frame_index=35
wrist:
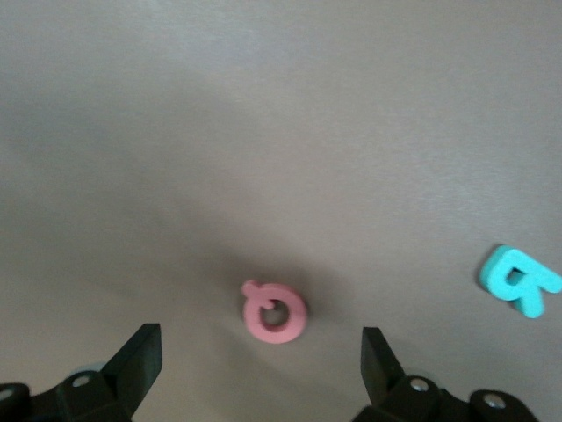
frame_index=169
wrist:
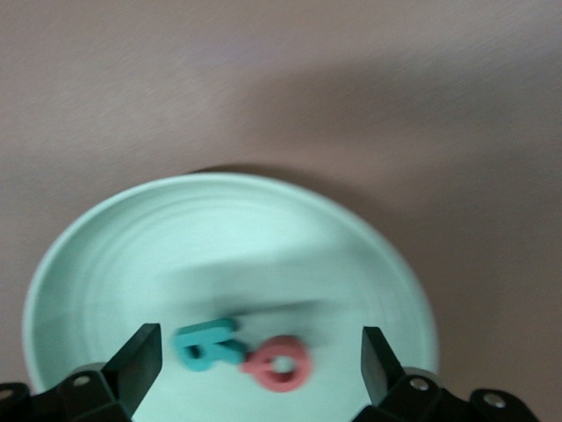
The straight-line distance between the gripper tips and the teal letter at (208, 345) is 3.7 cm.
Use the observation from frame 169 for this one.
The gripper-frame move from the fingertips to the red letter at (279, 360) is 0.8 cm right, 2.2 cm down and 2.5 cm forward.
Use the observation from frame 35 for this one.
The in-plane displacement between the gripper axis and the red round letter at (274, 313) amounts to 0.5 cm right and 0.6 cm up.
